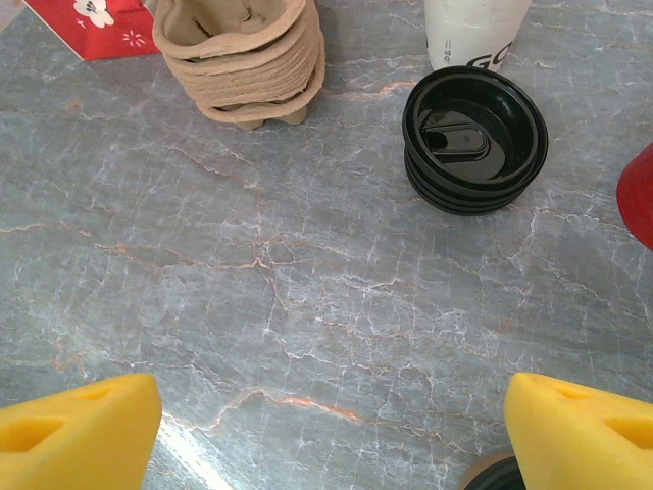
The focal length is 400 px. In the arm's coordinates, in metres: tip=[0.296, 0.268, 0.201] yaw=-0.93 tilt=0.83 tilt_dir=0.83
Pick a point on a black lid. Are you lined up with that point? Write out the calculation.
Black lid: at (474, 132)
Where the gripper would land, going straight down: (386, 391)
Offset right in the picture ≈ 0.069 m
Offset up in the picture ≈ 0.159 m
Picture right, in the arm's axes = (cos(yaw), sin(yaw)) = (cos(-0.93), sin(-0.93)) = (0.598, -0.802)
Picture up, in the arm's axes = (-sin(yaw), cos(yaw)) = (0.802, 0.598)
Move = offset right × picture right + offset up × picture up = 0.069 × (0.598, -0.802) + 0.159 × (0.802, 0.598) = (0.169, 0.040) m
Target = tip + move = (0.296, 0.268) + (0.169, 0.040) = (0.465, 0.308) m
Distance to move = √(0.169² + 0.040²) = 0.174 m
Lined up (within 0.02 m)? 0.174 ≥ 0.02, so no
